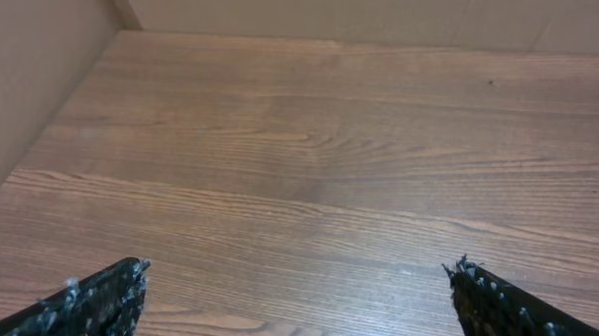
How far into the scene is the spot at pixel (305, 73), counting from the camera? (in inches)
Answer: About 24in.
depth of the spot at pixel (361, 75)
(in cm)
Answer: I'd say 60cm.
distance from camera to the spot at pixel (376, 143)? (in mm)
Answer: Depth: 509mm.
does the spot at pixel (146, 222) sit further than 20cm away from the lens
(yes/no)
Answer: Yes
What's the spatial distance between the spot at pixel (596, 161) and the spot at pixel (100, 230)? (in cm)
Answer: Somewhere around 73cm.
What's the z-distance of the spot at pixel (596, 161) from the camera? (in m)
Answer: About 0.47m from the camera.
